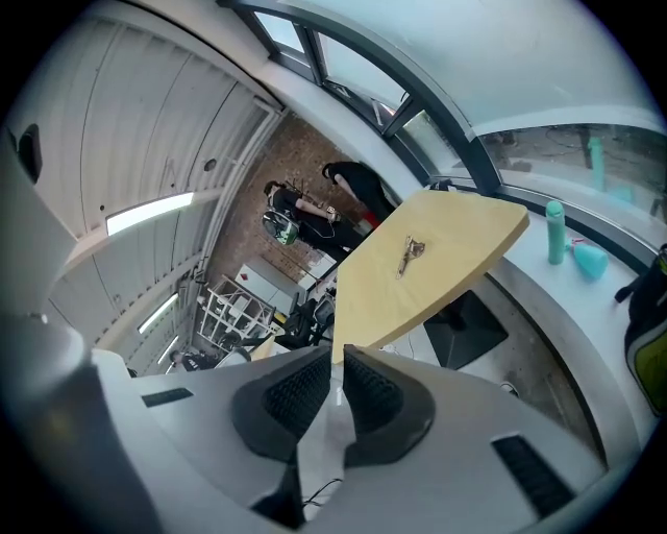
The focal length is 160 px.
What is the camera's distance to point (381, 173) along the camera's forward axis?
4.889 ft

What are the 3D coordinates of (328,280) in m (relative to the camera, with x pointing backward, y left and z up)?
(-3.230, 0.116, -0.274)

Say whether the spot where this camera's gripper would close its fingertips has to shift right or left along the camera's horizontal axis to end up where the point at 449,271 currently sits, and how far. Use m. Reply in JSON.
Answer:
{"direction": "right", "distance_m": 0.263}

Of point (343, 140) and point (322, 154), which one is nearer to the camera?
point (343, 140)

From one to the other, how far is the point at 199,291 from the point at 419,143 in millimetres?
5959

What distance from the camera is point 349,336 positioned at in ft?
1.486

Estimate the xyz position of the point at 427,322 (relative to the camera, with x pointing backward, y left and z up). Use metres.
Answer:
(-0.993, -0.664, -0.399)

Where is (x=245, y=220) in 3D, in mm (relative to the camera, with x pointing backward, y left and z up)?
(-2973, 1857, 964)

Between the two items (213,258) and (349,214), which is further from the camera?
(213,258)

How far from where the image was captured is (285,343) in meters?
1.335

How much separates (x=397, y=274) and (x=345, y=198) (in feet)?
8.465

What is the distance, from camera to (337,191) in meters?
2.658

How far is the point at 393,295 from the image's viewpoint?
0.417 metres

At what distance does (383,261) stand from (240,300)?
4060 millimetres

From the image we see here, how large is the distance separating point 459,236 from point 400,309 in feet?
0.784

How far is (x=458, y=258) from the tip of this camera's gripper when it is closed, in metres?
0.358

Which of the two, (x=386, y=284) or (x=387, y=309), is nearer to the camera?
(x=387, y=309)

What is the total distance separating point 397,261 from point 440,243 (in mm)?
151

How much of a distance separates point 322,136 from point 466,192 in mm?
2440

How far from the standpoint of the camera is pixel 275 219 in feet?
5.091

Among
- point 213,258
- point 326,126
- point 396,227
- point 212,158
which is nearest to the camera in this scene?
point 396,227

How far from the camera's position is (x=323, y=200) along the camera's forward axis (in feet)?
9.017

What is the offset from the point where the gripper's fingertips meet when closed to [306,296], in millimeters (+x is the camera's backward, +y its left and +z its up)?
(-3440, 623, -635)

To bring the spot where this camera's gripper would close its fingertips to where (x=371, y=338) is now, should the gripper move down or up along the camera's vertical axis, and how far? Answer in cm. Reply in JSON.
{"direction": "down", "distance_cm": 12.9}

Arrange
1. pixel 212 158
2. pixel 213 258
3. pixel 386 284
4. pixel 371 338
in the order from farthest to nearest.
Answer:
pixel 213 258 > pixel 212 158 > pixel 386 284 > pixel 371 338

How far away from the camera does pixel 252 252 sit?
3314 mm

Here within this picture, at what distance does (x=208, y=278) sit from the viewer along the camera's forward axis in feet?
12.319
